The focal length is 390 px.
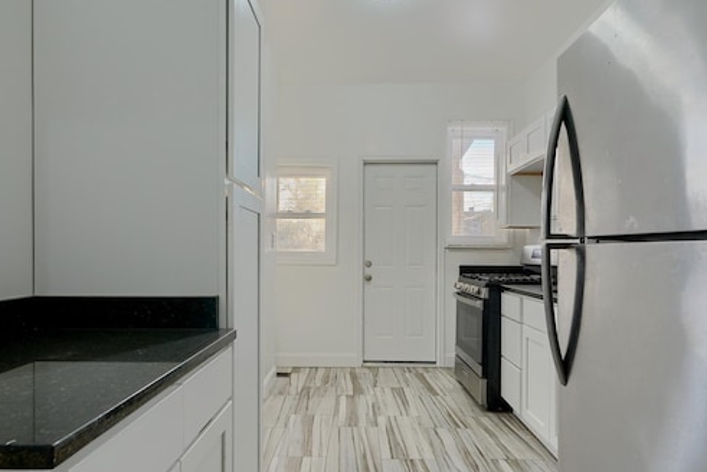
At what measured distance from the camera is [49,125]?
1.21 meters

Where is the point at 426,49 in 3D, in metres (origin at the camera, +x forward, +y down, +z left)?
(3.42, -1.58, -0.62)

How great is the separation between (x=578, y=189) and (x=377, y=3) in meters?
2.31

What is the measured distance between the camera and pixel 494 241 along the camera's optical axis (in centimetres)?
395

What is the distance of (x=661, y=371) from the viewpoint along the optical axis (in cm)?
80

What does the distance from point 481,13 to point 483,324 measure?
2.26 meters

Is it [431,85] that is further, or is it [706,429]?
[431,85]

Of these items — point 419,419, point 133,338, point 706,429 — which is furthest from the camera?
point 419,419

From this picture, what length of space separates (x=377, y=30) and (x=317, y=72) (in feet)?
2.90

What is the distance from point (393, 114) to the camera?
4.09m

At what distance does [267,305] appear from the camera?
3383 mm

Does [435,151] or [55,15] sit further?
[435,151]

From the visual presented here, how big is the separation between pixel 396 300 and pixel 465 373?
107 cm

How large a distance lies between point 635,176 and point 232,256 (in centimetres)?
110

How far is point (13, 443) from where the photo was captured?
1.53 feet

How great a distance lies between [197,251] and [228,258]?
0.31 feet

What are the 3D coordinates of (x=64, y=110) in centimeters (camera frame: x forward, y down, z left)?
(121, -38, 89)

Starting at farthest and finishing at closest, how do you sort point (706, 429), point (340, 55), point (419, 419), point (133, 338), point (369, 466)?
point (340, 55) > point (419, 419) > point (369, 466) > point (133, 338) > point (706, 429)

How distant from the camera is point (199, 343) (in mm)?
1021

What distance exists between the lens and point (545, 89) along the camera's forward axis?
3546 mm

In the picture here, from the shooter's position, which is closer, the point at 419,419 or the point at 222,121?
the point at 222,121

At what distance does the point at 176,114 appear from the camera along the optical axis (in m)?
1.23

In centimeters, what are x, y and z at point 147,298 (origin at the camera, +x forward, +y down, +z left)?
(121, 20, 65)
